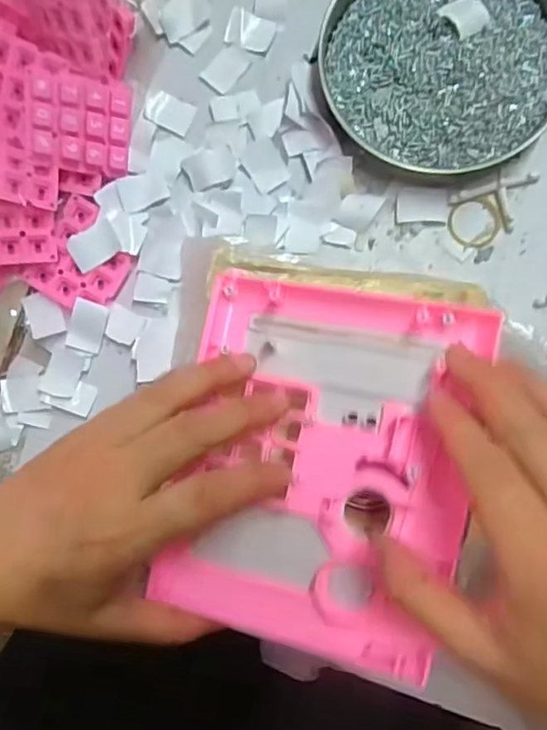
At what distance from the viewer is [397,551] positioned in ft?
0.760

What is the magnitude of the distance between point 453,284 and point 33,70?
0.253 m

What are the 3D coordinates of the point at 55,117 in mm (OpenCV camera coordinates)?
(-120, -135, 318)

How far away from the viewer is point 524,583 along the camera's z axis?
190 millimetres

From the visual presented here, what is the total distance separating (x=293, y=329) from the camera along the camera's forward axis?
0.927ft

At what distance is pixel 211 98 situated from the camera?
36.3cm

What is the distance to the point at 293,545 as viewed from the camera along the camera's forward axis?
0.315m

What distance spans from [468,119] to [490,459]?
219 mm

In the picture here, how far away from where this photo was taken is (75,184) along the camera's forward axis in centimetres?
33.7

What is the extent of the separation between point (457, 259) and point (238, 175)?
0.450ft

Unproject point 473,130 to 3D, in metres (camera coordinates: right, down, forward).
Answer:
(0.112, -0.131, 0.346)

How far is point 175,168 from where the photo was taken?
14.00 inches

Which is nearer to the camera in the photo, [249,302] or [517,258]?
[249,302]

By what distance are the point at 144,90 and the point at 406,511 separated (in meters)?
0.292

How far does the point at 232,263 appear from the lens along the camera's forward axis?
1.044 ft

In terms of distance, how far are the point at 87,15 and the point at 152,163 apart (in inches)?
3.12

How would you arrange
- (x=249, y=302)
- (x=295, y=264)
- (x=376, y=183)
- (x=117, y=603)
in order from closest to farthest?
(x=117, y=603), (x=249, y=302), (x=295, y=264), (x=376, y=183)

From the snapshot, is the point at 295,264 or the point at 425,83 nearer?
the point at 295,264

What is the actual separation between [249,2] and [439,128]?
140 mm

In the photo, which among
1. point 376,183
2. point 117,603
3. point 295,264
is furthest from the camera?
point 376,183

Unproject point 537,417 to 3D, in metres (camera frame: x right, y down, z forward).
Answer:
(0.099, 0.020, 0.222)

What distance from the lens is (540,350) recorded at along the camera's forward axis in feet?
1.047
